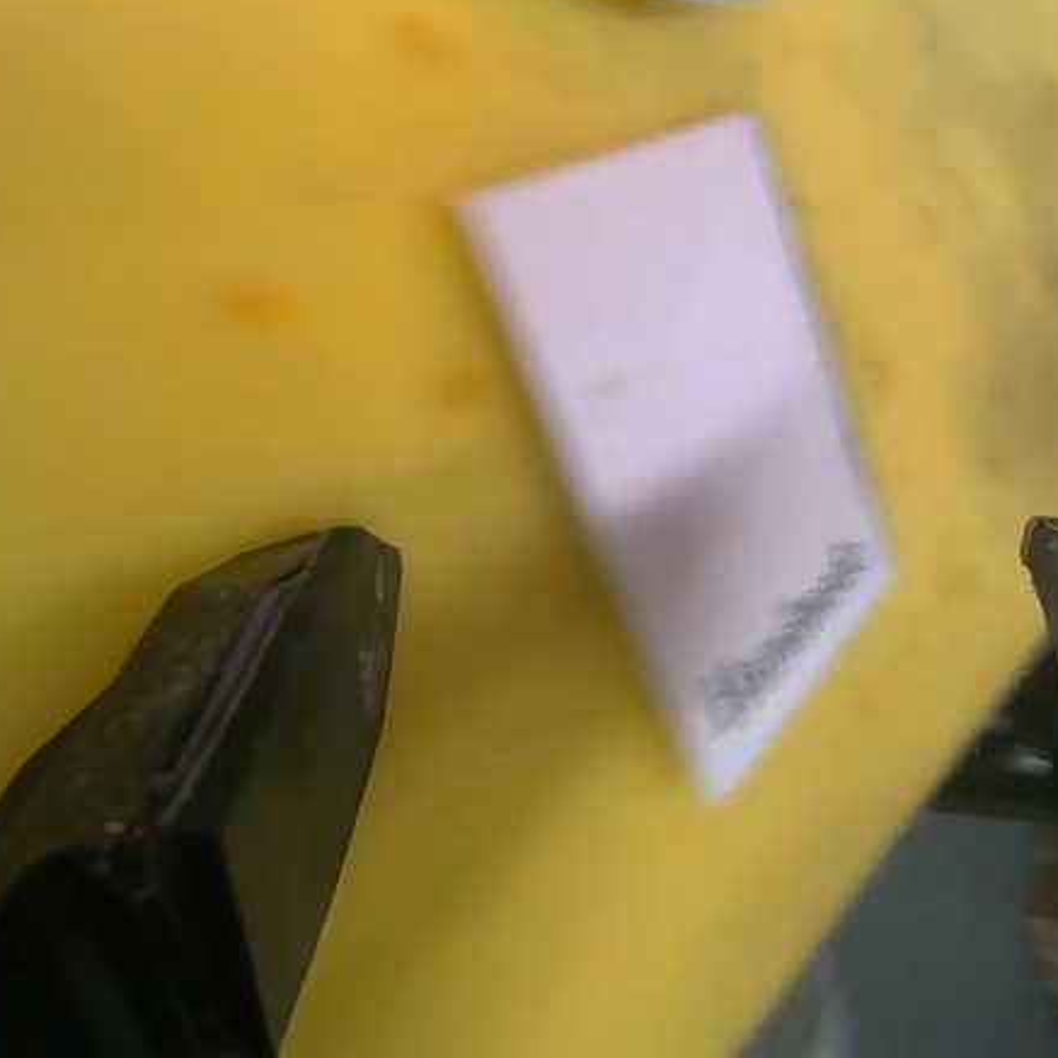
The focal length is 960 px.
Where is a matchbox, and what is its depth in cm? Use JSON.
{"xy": [676, 415], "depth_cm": 12.1}
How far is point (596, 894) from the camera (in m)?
0.11
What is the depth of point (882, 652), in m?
0.16
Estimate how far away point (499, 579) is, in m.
0.10
